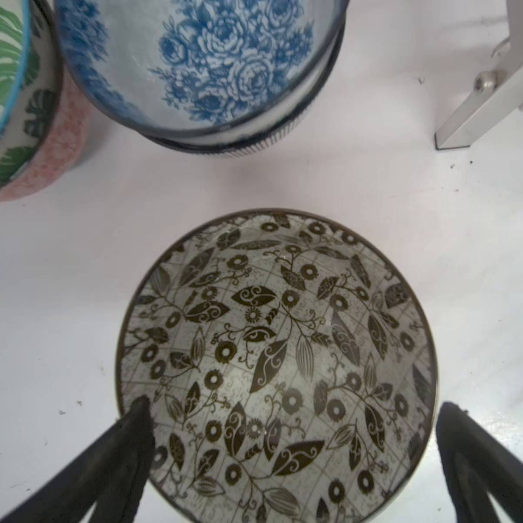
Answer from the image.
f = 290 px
Query: Please report the distance between the fingertips and the leaf-patterned bowl at 277,353. Report lengths in m.
Result: It measures 0.051 metres.
Query: Please report the distance between the fingertips and the blue floral bowl at 184,68. Report lengths in m.
Result: It measures 0.161 metres.
